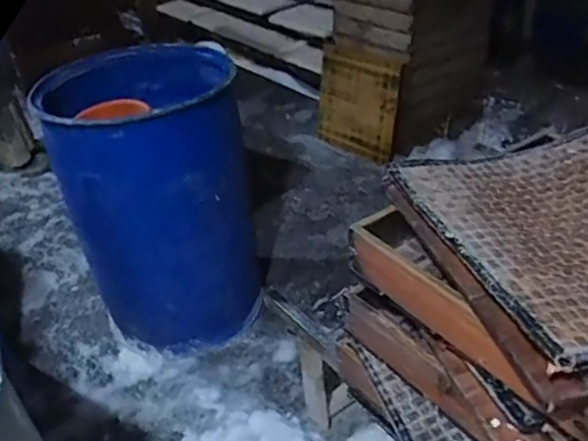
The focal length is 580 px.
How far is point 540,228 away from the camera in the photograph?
2.900ft

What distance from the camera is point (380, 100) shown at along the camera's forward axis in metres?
2.637

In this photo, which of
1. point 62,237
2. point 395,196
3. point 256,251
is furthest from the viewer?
point 62,237

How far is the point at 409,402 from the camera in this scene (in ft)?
3.296

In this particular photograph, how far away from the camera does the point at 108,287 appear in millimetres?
1812

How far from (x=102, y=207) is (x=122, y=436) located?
69.5 centimetres

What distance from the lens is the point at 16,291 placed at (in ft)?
7.241

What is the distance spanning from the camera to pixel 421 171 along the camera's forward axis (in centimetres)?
100.3

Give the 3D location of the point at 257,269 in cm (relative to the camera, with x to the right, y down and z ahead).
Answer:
(-13.7, 18.3, 216.5)

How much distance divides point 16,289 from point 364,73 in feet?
5.640

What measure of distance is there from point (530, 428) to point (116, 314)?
1442 millimetres

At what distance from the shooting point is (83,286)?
2253mm

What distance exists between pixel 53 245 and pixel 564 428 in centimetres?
222.7

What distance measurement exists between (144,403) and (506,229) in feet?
4.473

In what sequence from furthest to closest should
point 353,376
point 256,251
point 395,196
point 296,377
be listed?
point 256,251 > point 296,377 > point 353,376 > point 395,196

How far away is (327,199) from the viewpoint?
8.260ft

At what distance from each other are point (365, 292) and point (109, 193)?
0.820 metres

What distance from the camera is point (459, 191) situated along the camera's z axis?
947 mm

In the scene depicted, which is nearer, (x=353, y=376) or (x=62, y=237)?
(x=353, y=376)

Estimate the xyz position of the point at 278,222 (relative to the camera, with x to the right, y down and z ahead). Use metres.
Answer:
(-0.066, 0.009, 2.397)

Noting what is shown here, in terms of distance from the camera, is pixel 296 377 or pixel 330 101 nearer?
pixel 296 377

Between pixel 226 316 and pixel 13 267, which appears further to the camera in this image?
pixel 13 267

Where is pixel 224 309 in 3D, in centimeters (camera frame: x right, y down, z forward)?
(-23.3, 29.9, 192.2)
